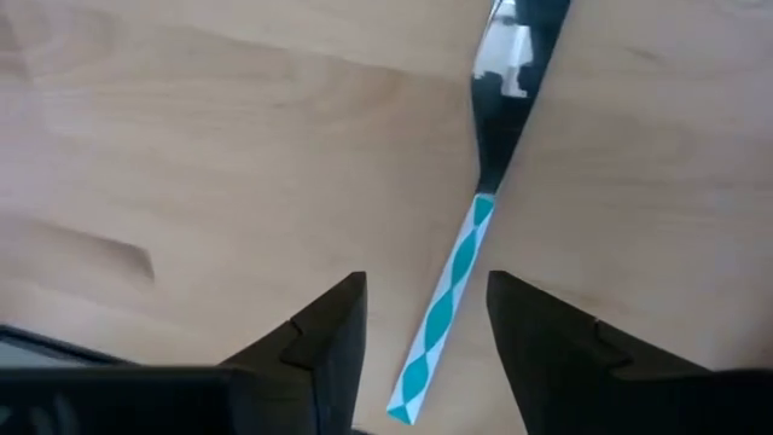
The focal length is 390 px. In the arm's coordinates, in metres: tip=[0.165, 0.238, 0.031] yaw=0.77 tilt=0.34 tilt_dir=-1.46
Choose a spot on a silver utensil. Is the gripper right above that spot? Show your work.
Silver utensil: pixel (507, 85)
Going straight down, the gripper lands at: (439, 222)
Offset right in the image ≈ 0.015 m
Offset up in the image ≈ 0.047 m
Image right, in the arm's axes = (cos(yaw), sin(yaw)) = (cos(0.77), sin(0.77)) = (0.718, 0.696)
Image up, in the arm's axes = (-sin(yaw), cos(yaw)) = (-0.696, 0.718)
Move = offset right × image right + offset up × image up = 0.015 × (0.718, 0.696) + 0.047 × (-0.696, 0.718) = (-0.022, 0.044) m
New position = tip + move = (0.165, 0.238) + (-0.022, 0.044) = (0.143, 0.282) m
Length of the move = √((-0.022)² + 0.044²) = 0.049 m
Lined up (within 0.02 m)? 0.049 ≥ 0.02, so no
